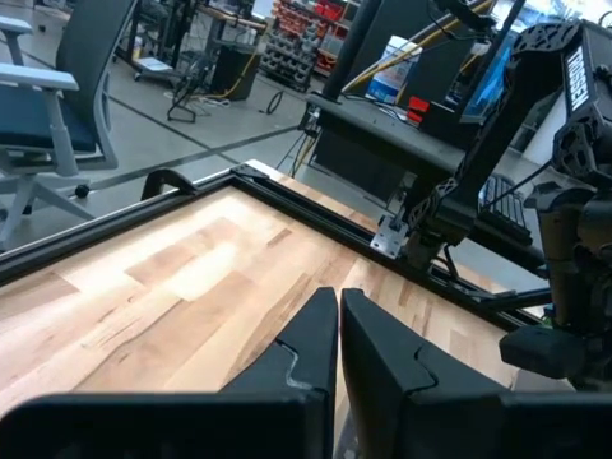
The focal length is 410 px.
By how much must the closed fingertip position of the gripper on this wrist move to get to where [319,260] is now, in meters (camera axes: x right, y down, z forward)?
(0.012, 0.029, 0.543)

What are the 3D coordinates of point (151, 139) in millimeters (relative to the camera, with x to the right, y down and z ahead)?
(-1085, -629, 2876)

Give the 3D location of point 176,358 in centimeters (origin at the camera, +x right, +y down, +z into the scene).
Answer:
(-12.4, 12.4, 39.1)

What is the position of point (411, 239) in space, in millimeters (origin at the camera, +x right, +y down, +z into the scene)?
(180, 17, 711)

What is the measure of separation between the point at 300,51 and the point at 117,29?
3.709 meters

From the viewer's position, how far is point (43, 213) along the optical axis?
5.876 feet

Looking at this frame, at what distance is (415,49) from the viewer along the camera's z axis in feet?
3.994

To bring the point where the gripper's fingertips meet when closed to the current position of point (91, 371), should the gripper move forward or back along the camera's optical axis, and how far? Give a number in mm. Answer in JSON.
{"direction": "forward", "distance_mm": 237}

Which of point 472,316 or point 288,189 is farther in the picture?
point 288,189

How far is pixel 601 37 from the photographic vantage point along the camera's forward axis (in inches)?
18.13

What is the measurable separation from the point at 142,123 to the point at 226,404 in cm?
335.9

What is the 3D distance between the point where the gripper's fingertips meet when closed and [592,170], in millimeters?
336

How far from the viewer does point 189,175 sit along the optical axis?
263.6 cm

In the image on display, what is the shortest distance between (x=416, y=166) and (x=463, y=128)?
301 millimetres

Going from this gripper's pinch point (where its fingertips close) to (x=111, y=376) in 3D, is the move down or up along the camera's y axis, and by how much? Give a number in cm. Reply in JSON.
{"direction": "down", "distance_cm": 10.6}

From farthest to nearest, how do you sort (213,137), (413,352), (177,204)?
(213,137), (177,204), (413,352)

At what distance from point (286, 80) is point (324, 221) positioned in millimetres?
4577

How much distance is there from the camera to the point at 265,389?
58 mm

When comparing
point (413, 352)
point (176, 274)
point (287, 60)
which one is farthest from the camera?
point (287, 60)

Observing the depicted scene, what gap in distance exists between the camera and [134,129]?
2.922m

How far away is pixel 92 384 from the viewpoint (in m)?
0.337

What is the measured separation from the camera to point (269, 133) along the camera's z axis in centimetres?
401.0

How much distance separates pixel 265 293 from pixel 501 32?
821 millimetres

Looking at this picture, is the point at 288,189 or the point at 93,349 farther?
the point at 288,189

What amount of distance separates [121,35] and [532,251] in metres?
1.429

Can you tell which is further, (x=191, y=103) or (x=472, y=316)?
(x=191, y=103)

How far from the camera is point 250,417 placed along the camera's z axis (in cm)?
3.5
